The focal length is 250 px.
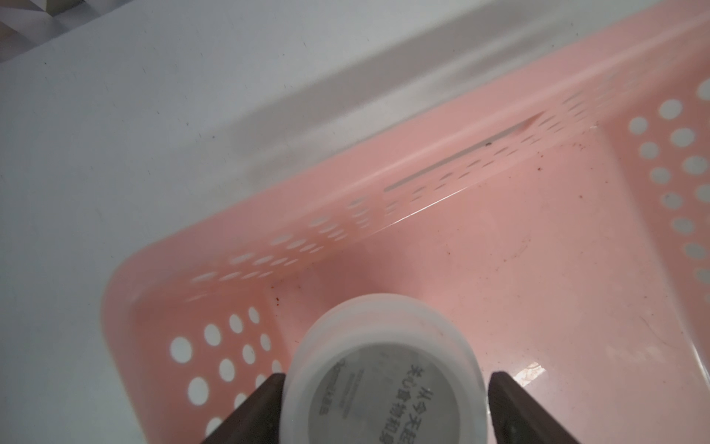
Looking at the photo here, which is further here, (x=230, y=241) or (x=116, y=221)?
(x=116, y=221)

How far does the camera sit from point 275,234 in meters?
0.085

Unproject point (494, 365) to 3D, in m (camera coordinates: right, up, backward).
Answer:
(0.075, -0.076, -0.157)

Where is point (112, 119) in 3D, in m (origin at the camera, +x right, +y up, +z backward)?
(-0.171, 0.072, -0.163)

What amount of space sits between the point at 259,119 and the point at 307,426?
0.164 m

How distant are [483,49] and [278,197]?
17.4 cm

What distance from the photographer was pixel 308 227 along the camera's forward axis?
94 millimetres

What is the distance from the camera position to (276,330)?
0.482 feet

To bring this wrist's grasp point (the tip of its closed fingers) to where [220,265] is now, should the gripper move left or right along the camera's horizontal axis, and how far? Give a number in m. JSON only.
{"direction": "left", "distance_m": 0.055}

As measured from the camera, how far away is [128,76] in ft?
0.541

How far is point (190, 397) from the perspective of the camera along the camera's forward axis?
0.087 meters

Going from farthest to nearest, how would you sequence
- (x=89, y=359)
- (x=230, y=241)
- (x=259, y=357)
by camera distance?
1. (x=89, y=359)
2. (x=259, y=357)
3. (x=230, y=241)

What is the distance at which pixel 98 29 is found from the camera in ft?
0.550

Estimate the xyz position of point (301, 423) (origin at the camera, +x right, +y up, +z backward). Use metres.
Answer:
(-0.023, -0.055, -0.077)

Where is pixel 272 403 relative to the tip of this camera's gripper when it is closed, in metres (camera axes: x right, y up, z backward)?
(-0.035, -0.003, 0.011)

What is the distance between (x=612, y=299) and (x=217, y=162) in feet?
0.884

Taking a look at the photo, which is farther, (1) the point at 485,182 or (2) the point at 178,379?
(1) the point at 485,182

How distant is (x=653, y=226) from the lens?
0.529 feet

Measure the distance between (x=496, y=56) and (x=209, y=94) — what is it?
0.637ft

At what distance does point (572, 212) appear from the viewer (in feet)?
0.534

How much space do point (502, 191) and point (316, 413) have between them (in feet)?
0.506

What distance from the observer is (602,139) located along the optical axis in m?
0.164

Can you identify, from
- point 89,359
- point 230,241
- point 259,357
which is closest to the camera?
point 230,241

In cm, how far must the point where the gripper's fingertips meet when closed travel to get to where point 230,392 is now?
6.0

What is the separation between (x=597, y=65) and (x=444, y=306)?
0.125 metres

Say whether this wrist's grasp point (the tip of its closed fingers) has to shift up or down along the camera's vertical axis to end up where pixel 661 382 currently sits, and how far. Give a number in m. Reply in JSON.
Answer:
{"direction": "down", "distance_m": 0.038}

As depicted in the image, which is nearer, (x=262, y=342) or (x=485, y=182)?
(x=262, y=342)
